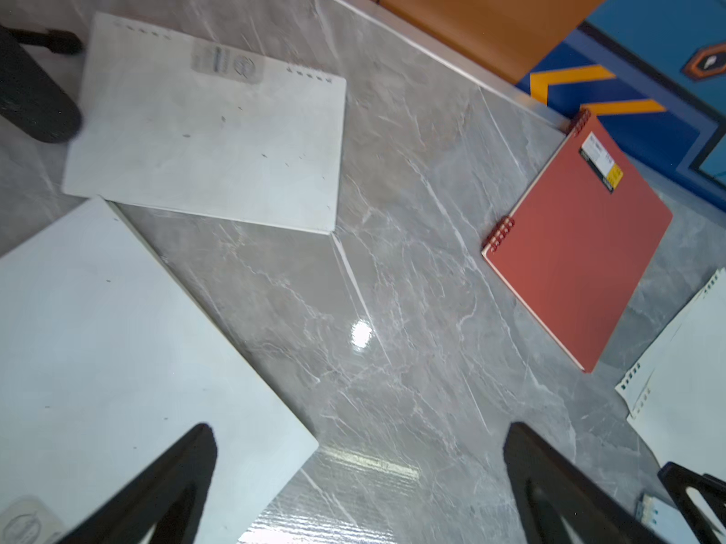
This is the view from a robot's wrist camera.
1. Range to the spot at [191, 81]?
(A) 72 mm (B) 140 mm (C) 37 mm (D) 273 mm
D
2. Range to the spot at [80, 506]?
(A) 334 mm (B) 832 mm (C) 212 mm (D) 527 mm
C
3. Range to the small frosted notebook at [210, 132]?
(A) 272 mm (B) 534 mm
A
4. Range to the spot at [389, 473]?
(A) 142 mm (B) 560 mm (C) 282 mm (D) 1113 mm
C
